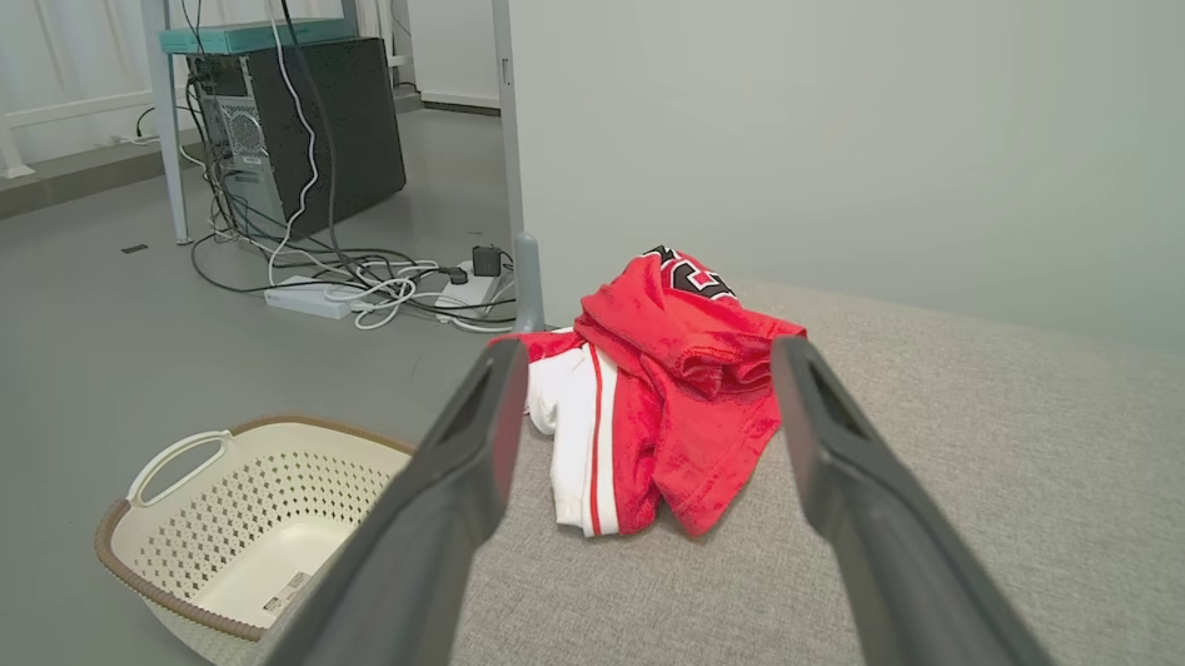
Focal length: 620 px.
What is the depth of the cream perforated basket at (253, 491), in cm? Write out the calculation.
Actual span ≈ 25.1 cm
Opposite edges: (153, 614), (314, 418)
Span in the image = √((314 - 153)² + (614 - 418)²) = 254 px
Depth = focal length · actual span / span in the image = 620 · 25.1 / 254 = 61.3 cm
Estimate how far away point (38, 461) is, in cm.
88.6
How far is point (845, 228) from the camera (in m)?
0.813
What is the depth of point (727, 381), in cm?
35.7
